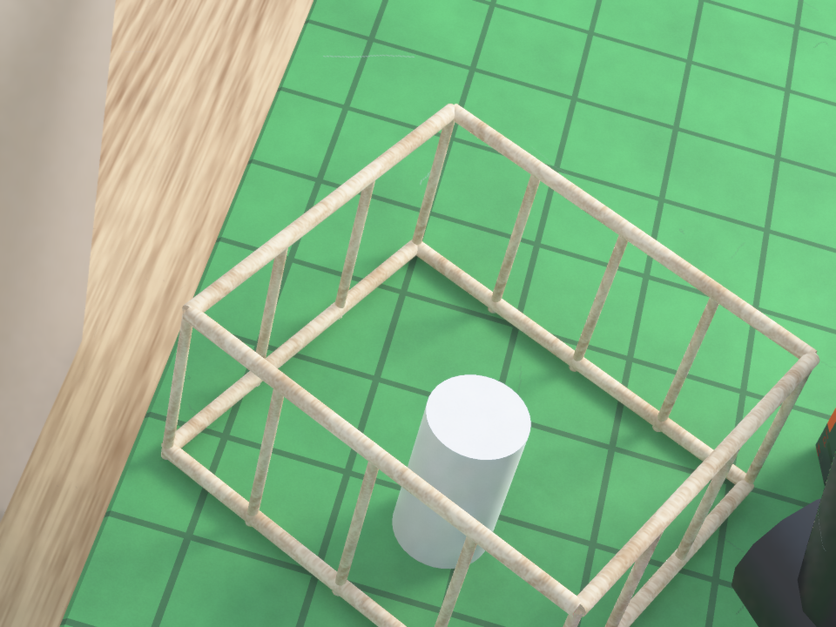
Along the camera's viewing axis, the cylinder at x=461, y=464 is 0.795 m out.
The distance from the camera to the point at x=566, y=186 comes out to 0.870 m.
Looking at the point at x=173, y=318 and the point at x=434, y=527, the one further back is the point at x=173, y=318.
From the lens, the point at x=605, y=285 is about 0.886 m away.
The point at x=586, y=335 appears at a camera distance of 0.911 m.
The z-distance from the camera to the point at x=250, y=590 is 0.823 m.
